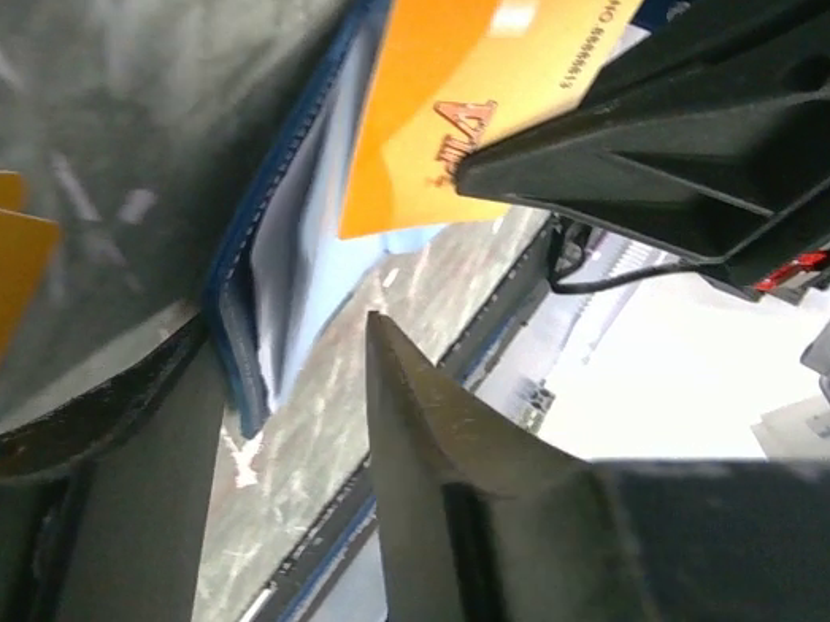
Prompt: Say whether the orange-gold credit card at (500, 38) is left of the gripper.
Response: no

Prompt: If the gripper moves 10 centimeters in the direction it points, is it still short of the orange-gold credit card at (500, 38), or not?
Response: no

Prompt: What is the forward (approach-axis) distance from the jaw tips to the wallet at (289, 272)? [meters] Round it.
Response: 0.02

